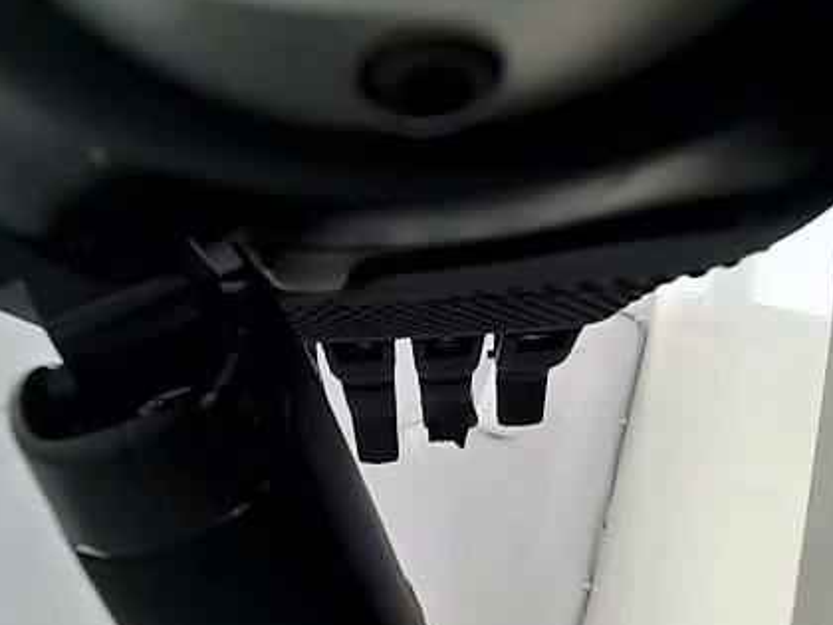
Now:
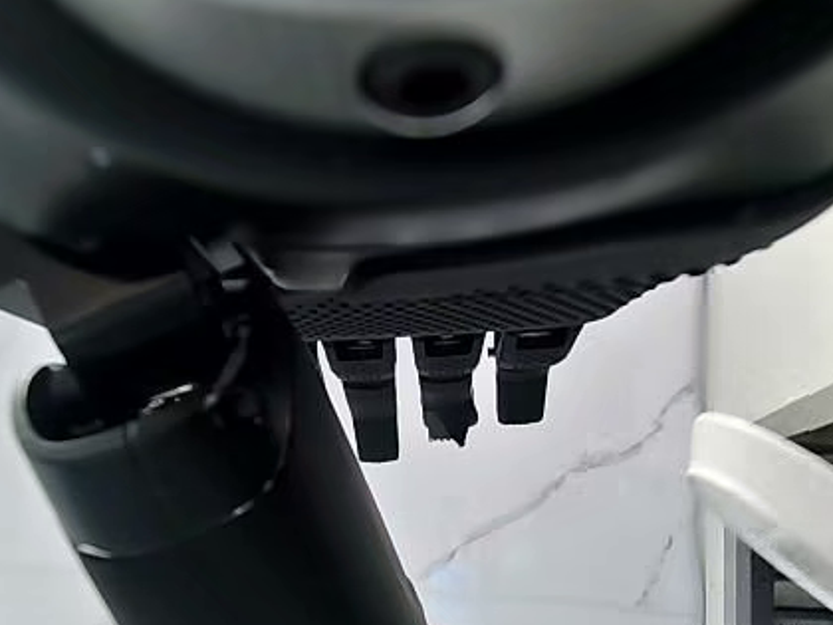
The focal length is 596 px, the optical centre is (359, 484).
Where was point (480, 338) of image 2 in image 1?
on the gripper
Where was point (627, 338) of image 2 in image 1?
[524, 619]
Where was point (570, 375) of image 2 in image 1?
out of view
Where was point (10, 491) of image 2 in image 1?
out of view
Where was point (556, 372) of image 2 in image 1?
out of view
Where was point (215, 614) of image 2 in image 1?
on the gripper
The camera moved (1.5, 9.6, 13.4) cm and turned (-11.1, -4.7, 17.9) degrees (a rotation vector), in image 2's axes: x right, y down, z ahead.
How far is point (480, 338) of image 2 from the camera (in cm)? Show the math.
Match in image 1: it moves with the camera, so can't triangulate
Depth ≈ 13.3 cm
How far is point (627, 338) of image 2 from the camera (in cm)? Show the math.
Match in image 1: (524, 619)
Lens distortion: small
Corrected for the turn = (524, 619) rotated by (11.1, 4.7, -17.9) degrees = (591, 440)
Parallax in y = 440 - 338 = 102 px
Pixels from centre = 440 - 484 = -44 px
Depth = (focal length * move down - pixels from centre * move ahead) / parallax = (596 * 9.6 - (-44) * 13.4) / 102 = (5721.6 - (-589.6)) / 102 = 6311.2 / 102 = 61.9 cm
